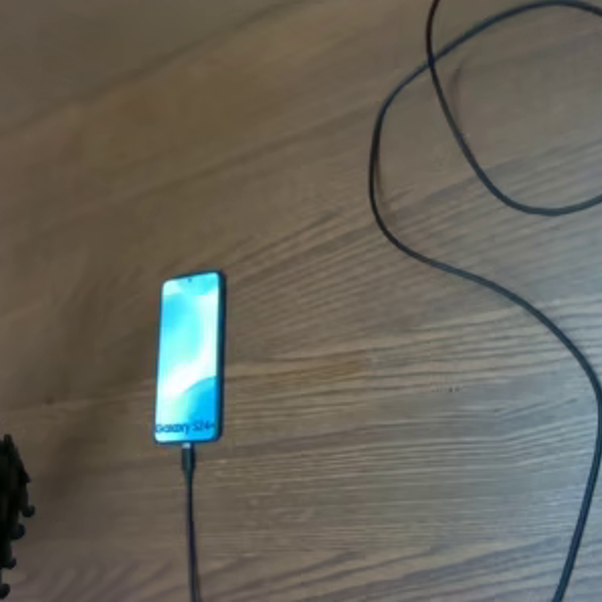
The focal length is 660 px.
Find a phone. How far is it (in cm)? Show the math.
Location: (192, 302)
Endpoints: (187, 442), (191, 276)
Size in the image = √((191 − 187)² + (442 − 276)²) = 166 px
Physical size ≈ 15.6 cm
Depth = focal length × physical size ÷ size in the image = 660 × 15.6 ÷ 166 = 62.0 cm
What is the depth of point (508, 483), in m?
0.470
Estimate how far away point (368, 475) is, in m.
0.519
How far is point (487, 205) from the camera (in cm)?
53.6
